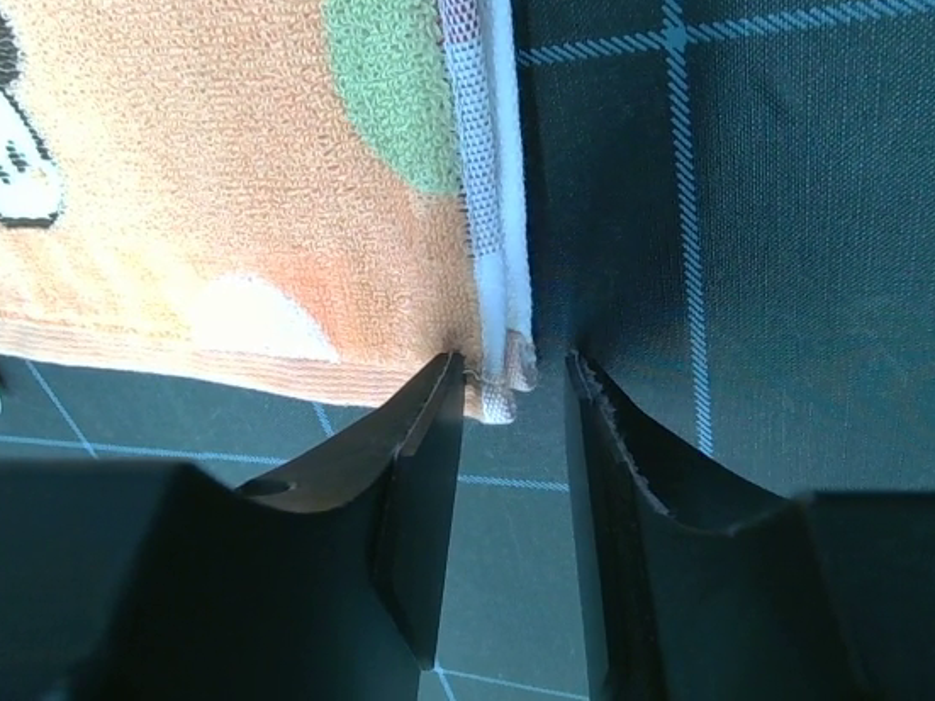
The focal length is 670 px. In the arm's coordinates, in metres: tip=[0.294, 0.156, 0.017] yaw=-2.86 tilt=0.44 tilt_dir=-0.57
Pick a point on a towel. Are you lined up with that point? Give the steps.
Towel: at (236, 184)
Going straight down, the gripper lands at: (511, 373)
Offset right in the image ≈ -0.061 m
Offset up in the image ≈ 0.038 m
Image right, in the arm's axes = (cos(yaw), sin(yaw)) = (cos(-2.86), sin(-2.86)) = (-0.961, -0.278)
Image up, in the arm's axes = (-sin(yaw), cos(yaw)) = (0.278, -0.961)
Move = offset right × image right + offset up × image up = -0.061 × (-0.961, -0.278) + 0.038 × (0.278, -0.961) = (0.069, -0.020) m
Target = tip + move = (0.294, 0.156) + (0.069, -0.020) = (0.363, 0.136) m
Distance to move = √(0.069² + (-0.020)²) = 0.072 m
Lined up (within 0.02 m)? 0.072 ≥ 0.02, so no
